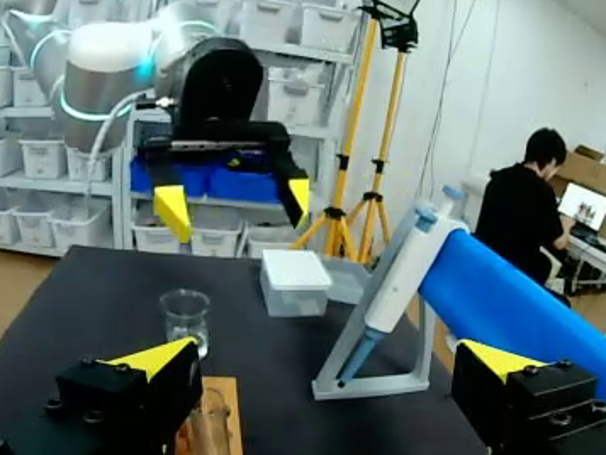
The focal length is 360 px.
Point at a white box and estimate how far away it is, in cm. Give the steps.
Position in the image: (297, 284)
Endpoints: (262, 283), (331, 283)
Apparent size = 331 - 262 = 69 px
Actual size ≈ 11.5 cm
Depth = focal length * actual size / apparent size = 360 * 11.5 / 69 = 60.0 cm
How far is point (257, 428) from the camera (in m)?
0.358
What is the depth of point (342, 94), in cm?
212.5
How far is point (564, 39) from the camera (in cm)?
257.4
